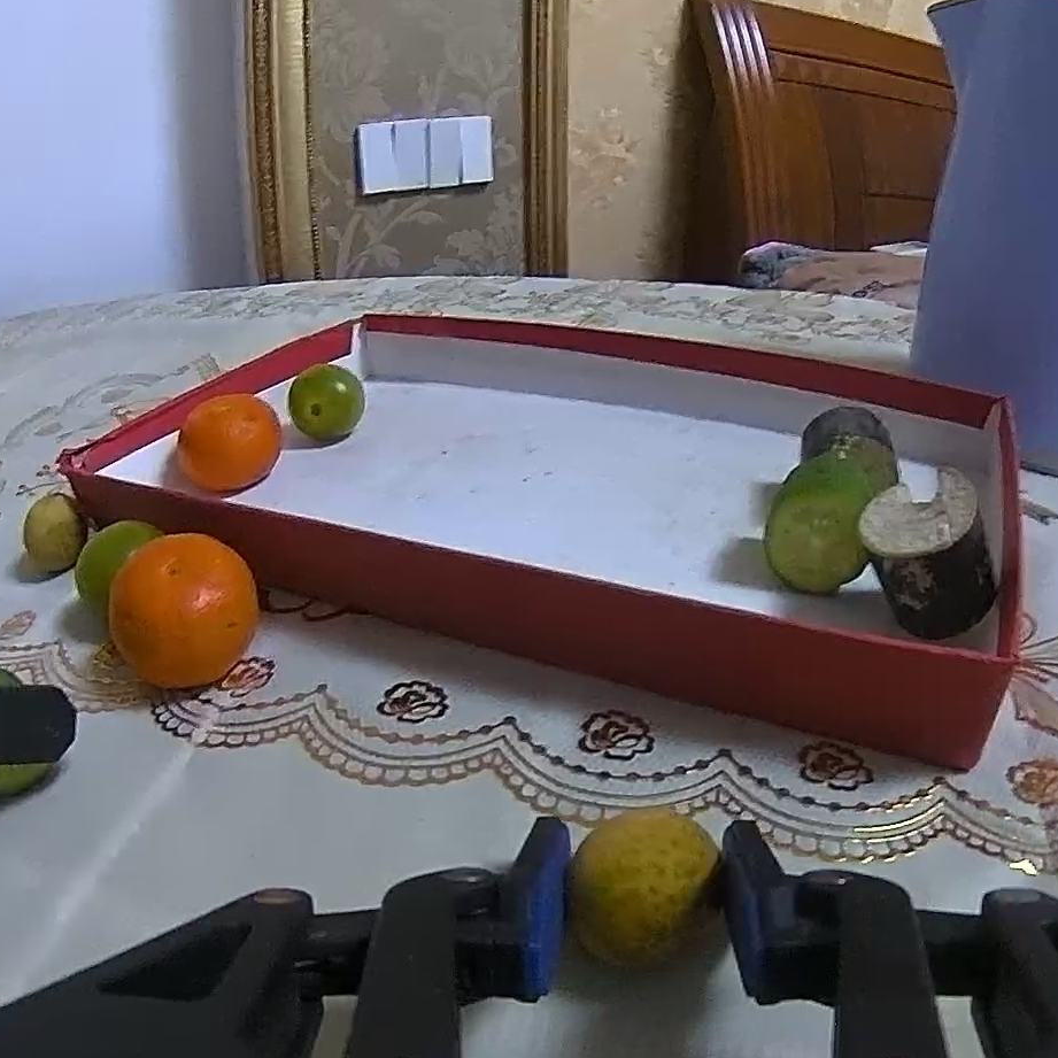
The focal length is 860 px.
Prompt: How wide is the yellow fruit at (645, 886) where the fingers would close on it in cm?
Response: 2.1 centimetres

